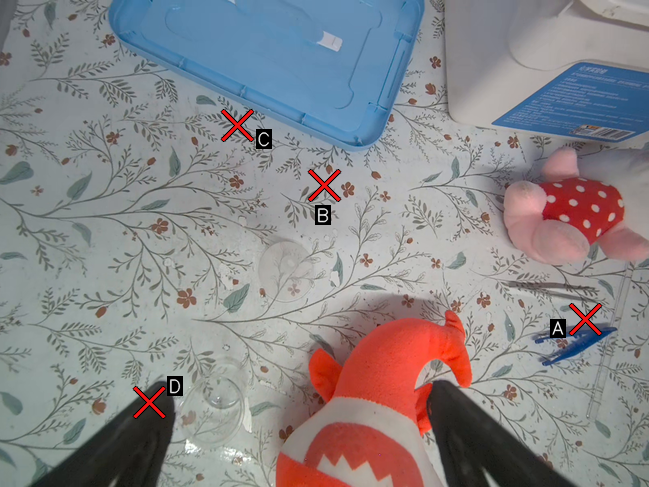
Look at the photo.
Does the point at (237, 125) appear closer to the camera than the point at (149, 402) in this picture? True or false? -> False
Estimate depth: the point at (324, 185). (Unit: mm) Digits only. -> 318
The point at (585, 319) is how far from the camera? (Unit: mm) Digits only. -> 354
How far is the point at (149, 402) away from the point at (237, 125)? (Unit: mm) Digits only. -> 293
